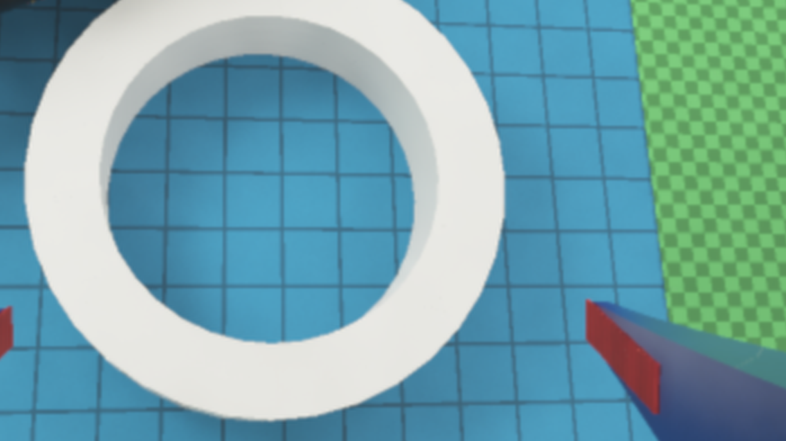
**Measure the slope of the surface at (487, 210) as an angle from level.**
0 deg.

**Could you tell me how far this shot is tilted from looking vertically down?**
17 deg.

